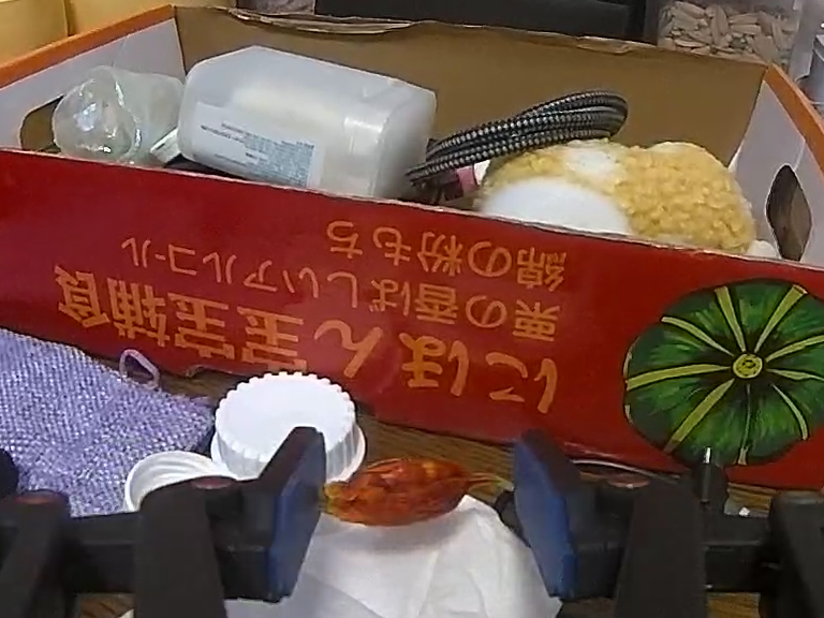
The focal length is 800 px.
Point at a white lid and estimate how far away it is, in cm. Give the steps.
Location: (274, 403)
Opposite edges: (214, 423), (359, 428)
Size in pixels = sqrt((359 - 214)**2 + (428 - 423)**2) = 145 px
Real size ~ 3.8 cm
Distance = focal length * real size / size in pixels = 800 * 3.8 / 145 = 21.0 cm
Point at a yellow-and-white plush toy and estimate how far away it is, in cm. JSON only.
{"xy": [673, 190], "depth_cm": 26.8}
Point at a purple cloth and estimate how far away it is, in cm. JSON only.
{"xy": [77, 423], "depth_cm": 20.8}
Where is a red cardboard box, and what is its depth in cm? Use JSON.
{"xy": [453, 321], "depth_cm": 20.0}
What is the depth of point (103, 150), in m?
0.308
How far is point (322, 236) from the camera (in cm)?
19.7
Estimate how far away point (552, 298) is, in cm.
19.0
